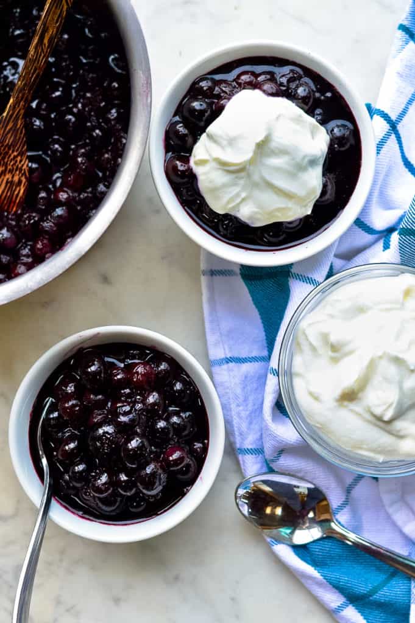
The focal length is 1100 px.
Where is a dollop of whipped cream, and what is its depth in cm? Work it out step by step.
Location: (261, 160)
Edge pixels: (198, 180), (329, 139)
Apparent size = √((329 − 198)² + (180 − 139)²) = 137 px
Physical size ≈ 5.9 cm
Distance = focal length × physical size ÷ apparent size = 1100 × 5.9 ÷ 137 = 47.4 cm
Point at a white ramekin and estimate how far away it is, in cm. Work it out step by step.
Location: (181, 212)
Edge pixels: (214, 52), (308, 255)
Apparent size = √((308 − 214)² + (255 − 52)²) = 224 px
Physical size ≈ 9.8 cm
Distance = focal length × physical size ÷ apparent size = 1100 × 9.8 ÷ 224 = 48.1 cm
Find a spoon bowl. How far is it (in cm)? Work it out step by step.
Location: (285, 508)
Edge pixels: (236, 490), (329, 524)
Apparent size = √((329 − 236)² + (524 − 490)²) = 99 px
Physical size ≈ 4.5 cm
Distance = focal length × physical size ÷ apparent size = 1100 × 4.5 ÷ 99 = 50.0 cm
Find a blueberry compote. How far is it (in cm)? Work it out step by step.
Location: (273, 86)
Edge pixels: (172, 118), (358, 174)
Apparent size = √((358 − 172)² + (174 − 118)²) = 194 px
Physical size ≈ 8.5 cm
Distance = focal length × physical size ÷ apparent size = 1100 × 8.5 ÷ 194 = 48.2 cm
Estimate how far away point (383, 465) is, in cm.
48.4
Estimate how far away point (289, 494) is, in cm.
50.7
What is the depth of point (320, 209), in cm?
48.5
